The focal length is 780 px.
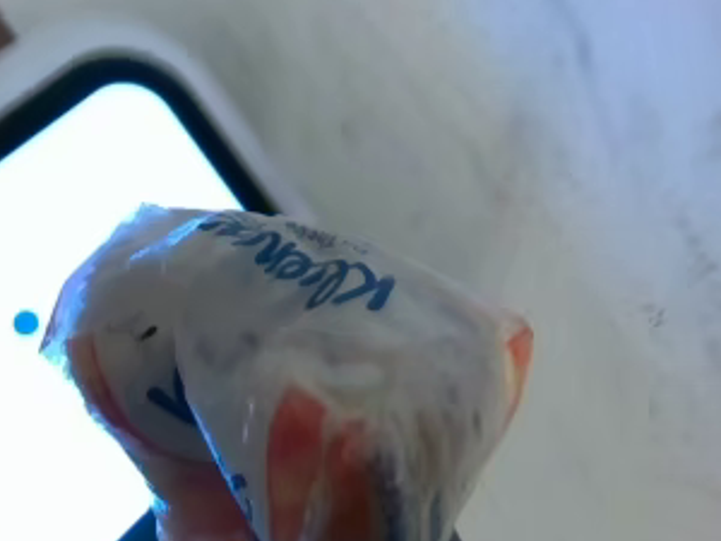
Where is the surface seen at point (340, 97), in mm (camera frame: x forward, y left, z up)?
(187, 5, 41)

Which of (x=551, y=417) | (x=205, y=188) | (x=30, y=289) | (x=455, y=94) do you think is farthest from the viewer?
(x=551, y=417)

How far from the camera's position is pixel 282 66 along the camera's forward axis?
189 mm

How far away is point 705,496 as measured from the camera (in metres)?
0.209

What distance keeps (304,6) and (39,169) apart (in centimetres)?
7.7

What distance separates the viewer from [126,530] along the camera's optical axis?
0.133m

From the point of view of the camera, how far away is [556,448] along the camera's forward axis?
222 millimetres

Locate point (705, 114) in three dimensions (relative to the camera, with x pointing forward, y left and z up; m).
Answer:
(0.155, -0.067, 0.031)

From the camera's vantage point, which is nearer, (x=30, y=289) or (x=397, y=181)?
(x=30, y=289)

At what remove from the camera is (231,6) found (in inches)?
7.28

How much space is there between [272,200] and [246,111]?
5.1 cm

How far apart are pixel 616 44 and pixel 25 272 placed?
4.63 inches

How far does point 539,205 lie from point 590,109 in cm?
2.6

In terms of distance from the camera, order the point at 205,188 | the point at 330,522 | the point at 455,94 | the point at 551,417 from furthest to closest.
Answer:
1. the point at 551,417
2. the point at 455,94
3. the point at 205,188
4. the point at 330,522

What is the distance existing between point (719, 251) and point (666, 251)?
0.011m

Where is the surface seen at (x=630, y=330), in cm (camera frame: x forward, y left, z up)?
(19.0, -6.5, -1.5)

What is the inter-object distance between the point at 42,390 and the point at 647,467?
6.29 inches

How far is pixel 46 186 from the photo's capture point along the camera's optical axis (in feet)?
0.420

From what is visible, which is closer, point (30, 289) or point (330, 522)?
point (330, 522)

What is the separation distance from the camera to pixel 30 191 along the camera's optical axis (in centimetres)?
12.6

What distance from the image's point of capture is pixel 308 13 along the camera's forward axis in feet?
0.583

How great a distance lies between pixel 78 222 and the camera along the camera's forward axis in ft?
0.430

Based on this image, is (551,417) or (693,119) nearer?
(693,119)
